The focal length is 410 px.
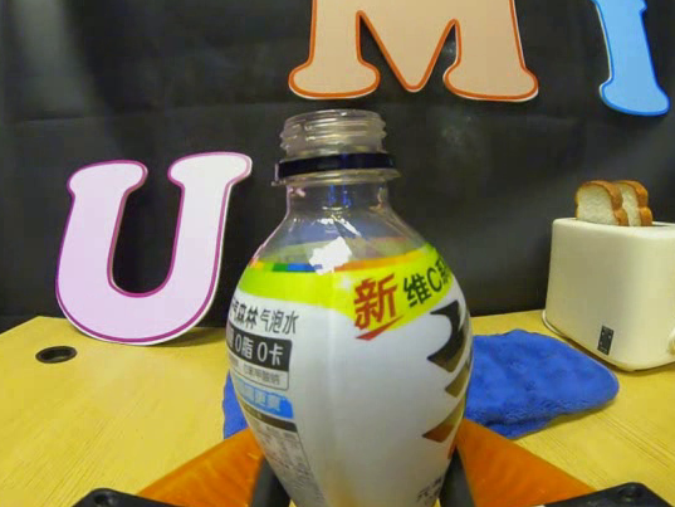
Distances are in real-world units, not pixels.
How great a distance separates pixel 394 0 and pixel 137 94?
445 millimetres

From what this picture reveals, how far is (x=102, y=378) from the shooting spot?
381 mm

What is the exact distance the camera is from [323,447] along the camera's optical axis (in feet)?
0.257

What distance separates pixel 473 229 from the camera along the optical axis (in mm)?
611

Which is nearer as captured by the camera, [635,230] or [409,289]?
[409,289]

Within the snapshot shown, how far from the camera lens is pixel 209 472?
0.315 feet

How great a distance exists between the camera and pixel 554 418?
284mm

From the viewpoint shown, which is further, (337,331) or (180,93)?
(180,93)

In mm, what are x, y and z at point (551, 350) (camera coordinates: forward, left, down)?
(354, -213, 114)

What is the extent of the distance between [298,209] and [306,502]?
9.3cm

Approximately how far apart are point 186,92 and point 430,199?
1.418 ft

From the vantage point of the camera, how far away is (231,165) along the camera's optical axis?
583mm

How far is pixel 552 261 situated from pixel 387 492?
0.550 metres

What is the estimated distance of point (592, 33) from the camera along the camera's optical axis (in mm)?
511

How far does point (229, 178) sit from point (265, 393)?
0.549 m

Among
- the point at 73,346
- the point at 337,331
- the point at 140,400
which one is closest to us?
the point at 337,331

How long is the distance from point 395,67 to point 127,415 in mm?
599

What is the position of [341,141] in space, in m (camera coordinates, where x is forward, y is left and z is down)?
(0.091, -0.001, -0.030)

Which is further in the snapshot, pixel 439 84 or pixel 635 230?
pixel 439 84

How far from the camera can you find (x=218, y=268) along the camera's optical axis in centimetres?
56.3

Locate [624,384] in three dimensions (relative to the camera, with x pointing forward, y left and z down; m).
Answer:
(0.318, -0.291, 0.160)

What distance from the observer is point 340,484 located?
0.271 feet

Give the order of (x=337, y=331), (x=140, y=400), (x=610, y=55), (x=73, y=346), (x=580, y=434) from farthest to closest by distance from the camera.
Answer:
1. (x=610, y=55)
2. (x=73, y=346)
3. (x=140, y=400)
4. (x=580, y=434)
5. (x=337, y=331)
